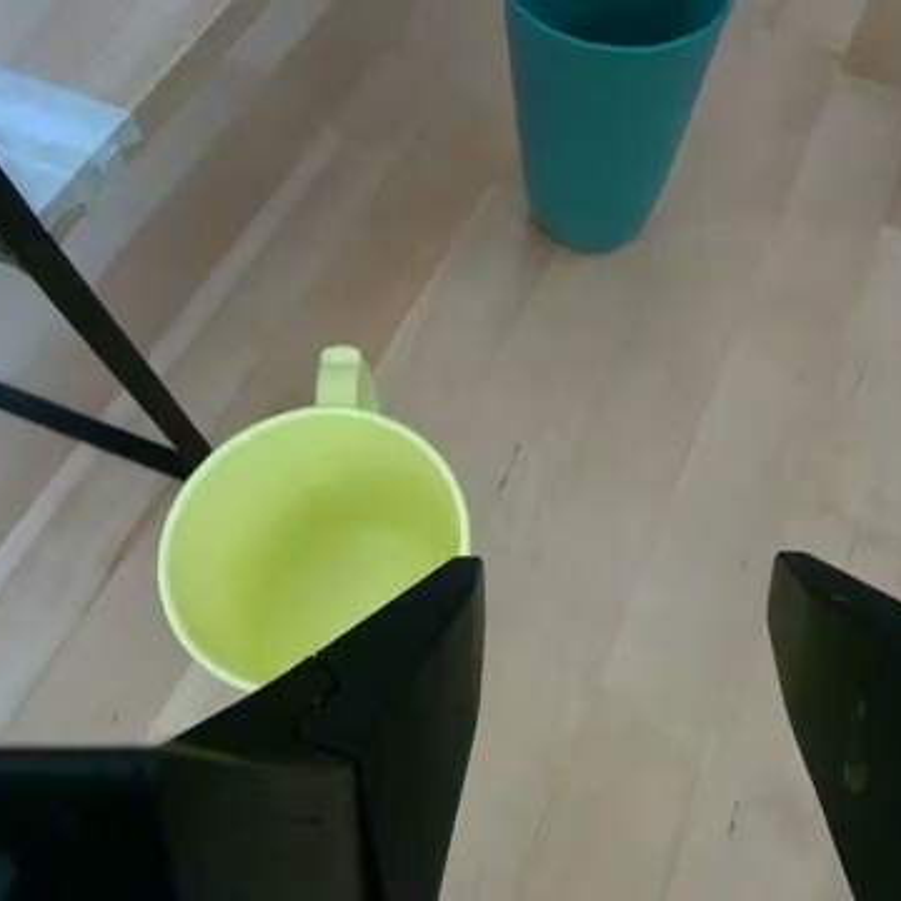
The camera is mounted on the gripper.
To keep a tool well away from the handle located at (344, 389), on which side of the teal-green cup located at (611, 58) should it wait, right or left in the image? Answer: Right
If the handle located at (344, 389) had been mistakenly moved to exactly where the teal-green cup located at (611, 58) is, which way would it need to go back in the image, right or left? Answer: Left
